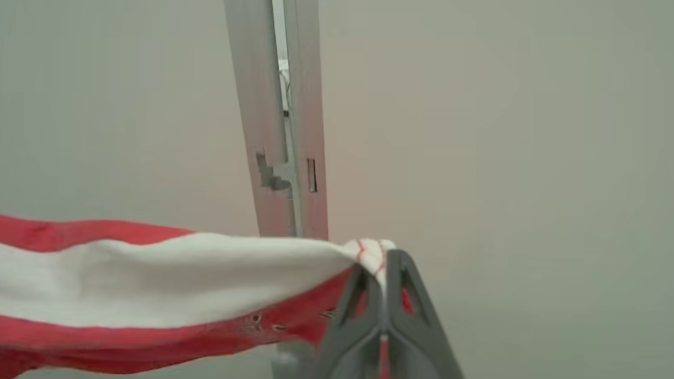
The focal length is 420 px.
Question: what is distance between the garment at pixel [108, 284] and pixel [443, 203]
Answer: 29.2 cm

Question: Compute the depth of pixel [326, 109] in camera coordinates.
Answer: 38.7 cm

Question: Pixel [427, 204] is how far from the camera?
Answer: 39.1 cm

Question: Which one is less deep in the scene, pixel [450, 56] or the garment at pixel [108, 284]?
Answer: the garment at pixel [108, 284]

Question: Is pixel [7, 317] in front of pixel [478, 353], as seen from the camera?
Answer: yes

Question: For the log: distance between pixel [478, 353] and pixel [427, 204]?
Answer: 18.6 cm

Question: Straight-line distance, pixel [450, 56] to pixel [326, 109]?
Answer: 11.6 cm

